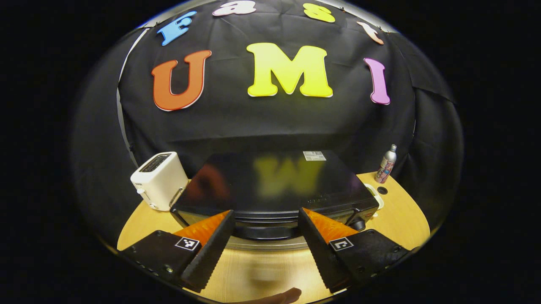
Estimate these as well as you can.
[request] depth from camera for the surface at (162, 123)
(A) 738 millimetres (B) 436 millimetres
[reply] (B)
[request] what is the distance from camera to the surface at (353, 100) minus the distance to the surface at (233, 204)
(A) 977 millimetres (B) 517 millimetres (C) 273 millimetres
[reply] (C)
[request] Hey, which is nearer the camera, the surface at (211, 177) or the surface at (297, 214)?
(A) the surface at (297, 214) (B) the surface at (211, 177)
[reply] (A)
[request] Report the depth value at the surface at (336, 229).
(A) 125 millimetres (B) 62 millimetres (C) 88 millimetres
[reply] (C)
